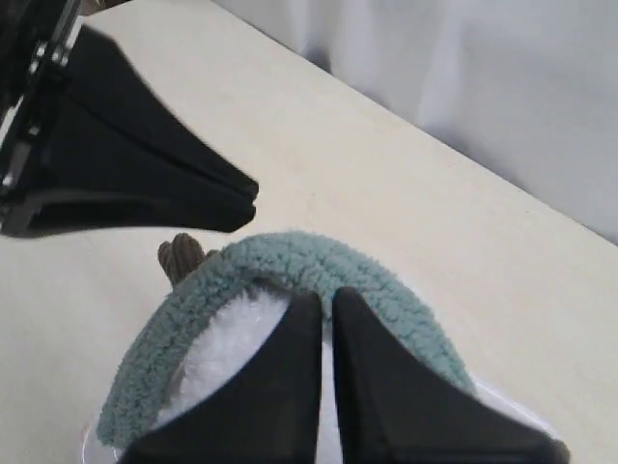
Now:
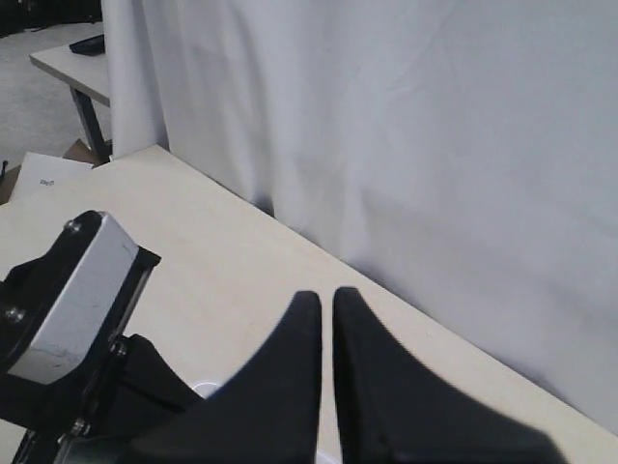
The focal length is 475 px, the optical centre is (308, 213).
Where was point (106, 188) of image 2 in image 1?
[128, 34]
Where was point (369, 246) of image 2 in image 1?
[457, 108]
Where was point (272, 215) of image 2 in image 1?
[329, 70]
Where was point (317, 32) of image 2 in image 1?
out of view
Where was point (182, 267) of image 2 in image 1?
[227, 127]
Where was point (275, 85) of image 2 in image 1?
out of view
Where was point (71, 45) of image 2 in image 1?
out of view
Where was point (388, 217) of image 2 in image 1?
[494, 65]
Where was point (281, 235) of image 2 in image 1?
[341, 95]
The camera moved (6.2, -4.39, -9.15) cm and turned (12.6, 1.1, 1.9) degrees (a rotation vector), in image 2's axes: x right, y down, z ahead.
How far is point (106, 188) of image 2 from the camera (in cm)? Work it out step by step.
In image 1: (128, 34)
Lens distortion: small
Corrected for the turn = (128, 34) rotated by (-12.6, -1.1, -1.9) degrees = (124, 151)
Disparity in y = 151 - 188 = -37 px
Pixels from centre = 151 - 213 = -62 px
Depth = (focal length * move down - pixels from centre * move ahead) / disparity = (475 * (-4.39) - (-62) * (-9.15)) / (-37) = (-2085.25 - 567.3) / (-37) = -2652.55 / (-37) = 71.7 cm
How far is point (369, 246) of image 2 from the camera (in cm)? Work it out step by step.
In image 1: (457, 108)
Lens distortion: small
Corrected for the turn = (457, 108) rotated by (-12.6, -1.1, -1.9) degrees = (442, 210)
Disparity in x = 442 - 369 = 73 px
Pixels from centre = 442 - 308 = 134 px
Depth = (focal length * move right - pixels from centre * move ahead) / disparity = (475 * 6.2 - 134 * (-9.15)) / 73 = (2945 - (-1226.1)) / 73 = 4171.1 / 73 = 57.1 cm
